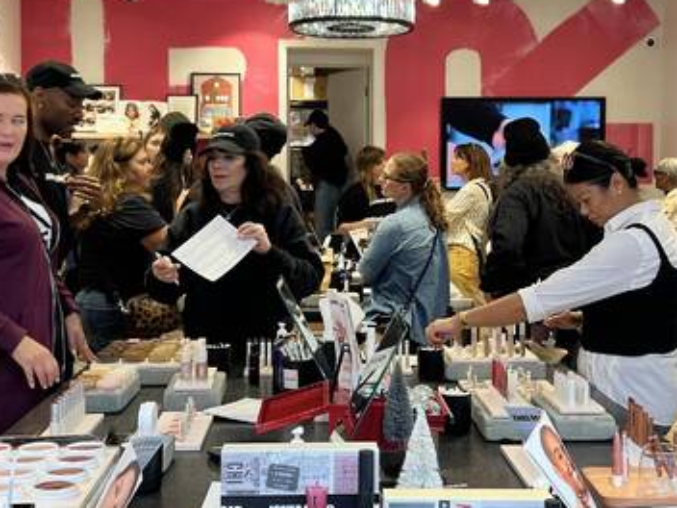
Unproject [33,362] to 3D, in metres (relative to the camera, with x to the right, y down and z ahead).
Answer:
(-0.69, 0.25, 2.49)

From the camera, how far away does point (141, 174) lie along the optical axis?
4390 mm

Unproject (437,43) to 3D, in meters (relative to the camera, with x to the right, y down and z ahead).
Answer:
(0.88, -1.88, 9.70)

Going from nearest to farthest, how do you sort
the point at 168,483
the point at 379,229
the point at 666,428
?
the point at 168,483
the point at 666,428
the point at 379,229

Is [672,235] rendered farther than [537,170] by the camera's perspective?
No

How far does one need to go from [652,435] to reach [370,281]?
2.59m

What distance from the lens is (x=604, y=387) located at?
282 cm

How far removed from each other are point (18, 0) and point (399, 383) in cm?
825

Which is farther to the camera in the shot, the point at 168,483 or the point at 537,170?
the point at 537,170

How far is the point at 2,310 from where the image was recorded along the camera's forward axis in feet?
8.59

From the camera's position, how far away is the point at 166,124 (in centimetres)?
529

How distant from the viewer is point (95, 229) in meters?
4.18

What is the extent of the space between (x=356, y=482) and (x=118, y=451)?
0.56 meters

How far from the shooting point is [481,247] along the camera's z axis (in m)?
5.73

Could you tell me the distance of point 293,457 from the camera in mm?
1409

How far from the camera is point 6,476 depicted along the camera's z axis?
168 centimetres

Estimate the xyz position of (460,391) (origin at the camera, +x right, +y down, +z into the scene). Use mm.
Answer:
(268, 301, 2406)

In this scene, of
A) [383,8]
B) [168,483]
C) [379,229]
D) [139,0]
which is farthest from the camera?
[139,0]

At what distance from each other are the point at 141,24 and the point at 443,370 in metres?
7.25

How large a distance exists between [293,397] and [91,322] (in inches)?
76.9

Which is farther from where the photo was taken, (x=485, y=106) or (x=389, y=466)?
(x=485, y=106)

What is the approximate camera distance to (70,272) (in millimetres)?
4265

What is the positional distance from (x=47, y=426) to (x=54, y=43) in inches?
306
